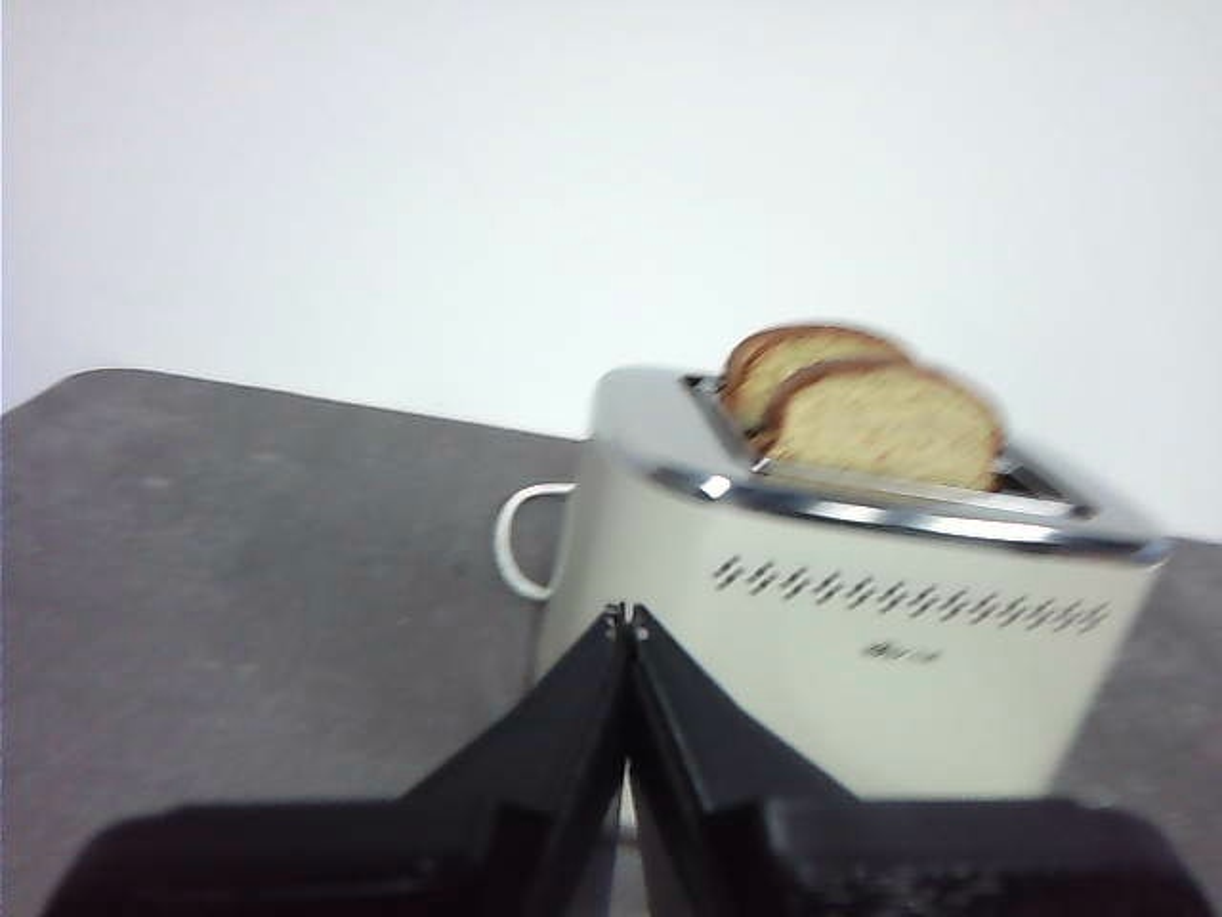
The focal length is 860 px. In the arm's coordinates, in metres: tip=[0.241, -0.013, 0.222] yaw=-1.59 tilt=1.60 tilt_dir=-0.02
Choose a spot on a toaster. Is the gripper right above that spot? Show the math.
Toaster: pixel (923, 635)
Spot straight below the gripper: below the picture
Error right in the picture ≈ 0.139 m
Error up in the picture ≈ 0.187 m
Picture right, in the arm's axes = (cos(yaw), sin(yaw)) = (cos(-1.59), sin(-1.59)) = (-0.019, -1.000)
Picture up, in the arm's axes = (-sin(yaw), cos(yaw)) = (1.000, -0.019)
Move = error right × picture right + error up × picture up = 0.139 × (-0.019, -1.000) + 0.187 × (1.000, -0.019) = (0.184, -0.143) m
Target = tip + move = (0.241, -0.013) + (0.184, -0.143) = (0.425, -0.156) m
Length of the move = √(0.184² + (-0.143)²) = 0.233 m
Lined up (within 0.02 m)? 0.233 ≥ 0.02, so no
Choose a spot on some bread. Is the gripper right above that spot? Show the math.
Bread: pixel (888, 419)
Spot straight below the gripper: below the picture
Error right in the picture ≈ 0.112 m
Error up in the picture ≈ 0.219 m
Picture right, in the arm's axes = (cos(yaw), sin(yaw)) = (cos(-1.59), sin(-1.59)) = (-0.019, -1.000)
Picture up, in the arm's axes = (-sin(yaw), cos(yaw)) = (1.000, -0.019)
Move = error right × picture right + error up × picture up = 0.112 × (-0.019, -1.000) + 0.219 × (1.000, -0.019) = (0.217, -0.116) m
Target = tip + move = (0.241, -0.013) + (0.217, -0.116) = (0.458, -0.129) m
Length of the move = √(0.217² + (-0.116)²) = 0.246 m
Lined up (within 0.02 m)? 0.246 ≥ 0.02, so no
